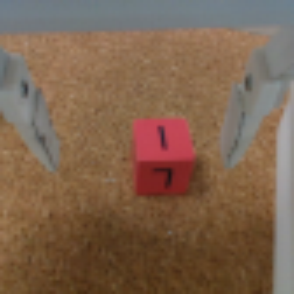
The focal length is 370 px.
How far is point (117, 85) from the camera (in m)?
0.305
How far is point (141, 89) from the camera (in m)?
0.305
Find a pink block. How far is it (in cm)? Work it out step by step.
Position in the image: (166, 155)
Edges: (164, 120), (164, 194)
Apparent size = 194 - 120 = 74 px
Actual size ≈ 4.7 cm
Distance = focal length * actual size / apparent size = 370 * 4.7 / 74 = 23.5 cm
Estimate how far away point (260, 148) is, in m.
0.273
